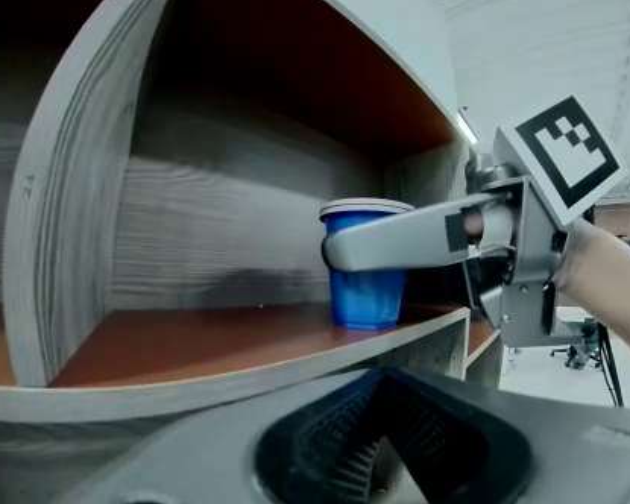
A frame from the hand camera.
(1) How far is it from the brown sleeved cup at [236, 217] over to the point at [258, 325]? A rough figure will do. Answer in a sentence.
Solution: There isn't a brown sleeved cup in this view.
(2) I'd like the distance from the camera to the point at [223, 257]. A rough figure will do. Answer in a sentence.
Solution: The distance between the lens and the point at [223, 257] is 8 inches.
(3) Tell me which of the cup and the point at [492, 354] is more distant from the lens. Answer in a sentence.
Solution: Comparing the point at [492, 354] and the cup, the more distant object is the point at [492, 354].
